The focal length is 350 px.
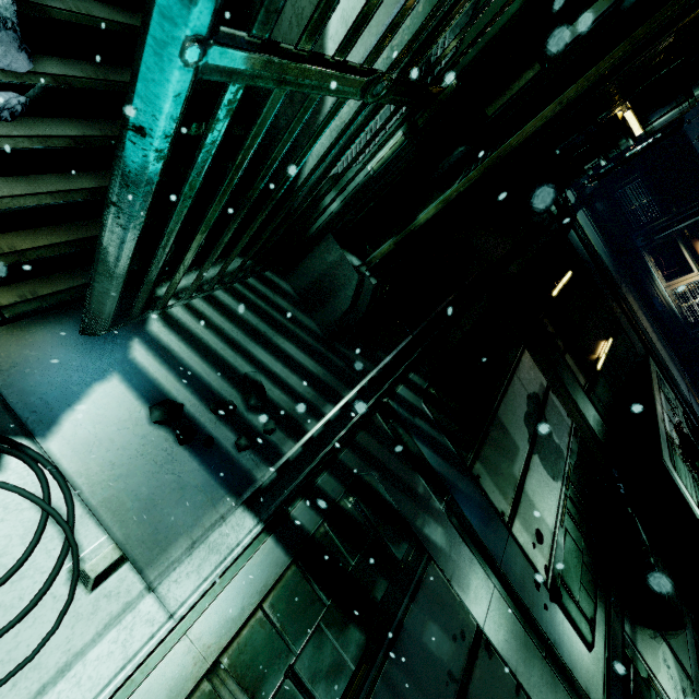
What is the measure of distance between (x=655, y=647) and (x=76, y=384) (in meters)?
6.59

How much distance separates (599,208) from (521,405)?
9.45m

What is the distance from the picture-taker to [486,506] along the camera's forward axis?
3197 millimetres

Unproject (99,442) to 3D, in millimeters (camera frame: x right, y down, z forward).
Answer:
(-1140, 427, 1597)

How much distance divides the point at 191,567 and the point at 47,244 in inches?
64.0

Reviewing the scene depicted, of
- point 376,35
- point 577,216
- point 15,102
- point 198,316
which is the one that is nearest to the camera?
point 15,102

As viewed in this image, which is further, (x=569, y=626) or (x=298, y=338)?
(x=569, y=626)

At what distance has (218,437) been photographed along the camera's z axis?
1.94 metres

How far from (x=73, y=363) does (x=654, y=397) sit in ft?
27.6

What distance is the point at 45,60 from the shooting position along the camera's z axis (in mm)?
1414

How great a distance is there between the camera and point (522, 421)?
422 centimetres

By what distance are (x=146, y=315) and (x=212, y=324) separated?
38 cm

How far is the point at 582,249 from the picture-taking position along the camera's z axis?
24.5 ft

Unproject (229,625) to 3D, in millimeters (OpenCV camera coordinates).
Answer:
(-565, 1303, 1651)

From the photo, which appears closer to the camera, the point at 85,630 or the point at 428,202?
the point at 85,630

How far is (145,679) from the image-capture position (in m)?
1.41

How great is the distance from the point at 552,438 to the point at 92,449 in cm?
488

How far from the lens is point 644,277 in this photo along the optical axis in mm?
10609

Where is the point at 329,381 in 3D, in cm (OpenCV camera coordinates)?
(-15, 24, 257)

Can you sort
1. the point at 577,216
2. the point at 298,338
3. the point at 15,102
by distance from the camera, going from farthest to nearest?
1. the point at 577,216
2. the point at 298,338
3. the point at 15,102

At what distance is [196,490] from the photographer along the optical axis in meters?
1.77

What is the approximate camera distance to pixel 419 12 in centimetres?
154

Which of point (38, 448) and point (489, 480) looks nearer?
point (38, 448)
